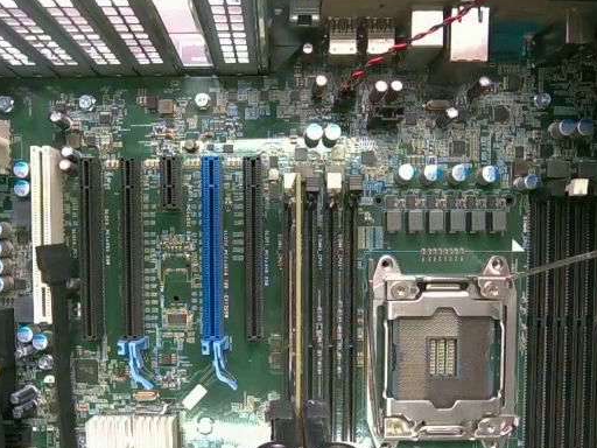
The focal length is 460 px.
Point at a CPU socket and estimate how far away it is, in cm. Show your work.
Position in the image: (442, 331)
Endpoints: (441, 277), (441, 440)
Apparent size = 440 − 277 = 163 px
Physical size ≈ 8.3 cm
Distance = focal length × physical size / apparent size = 460 × 8.3 / 163 = 23.4 cm
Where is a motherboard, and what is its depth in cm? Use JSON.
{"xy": [276, 244], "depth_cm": 23.3}
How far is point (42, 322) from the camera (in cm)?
22.3
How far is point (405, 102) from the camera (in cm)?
23.0
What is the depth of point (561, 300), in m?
0.23
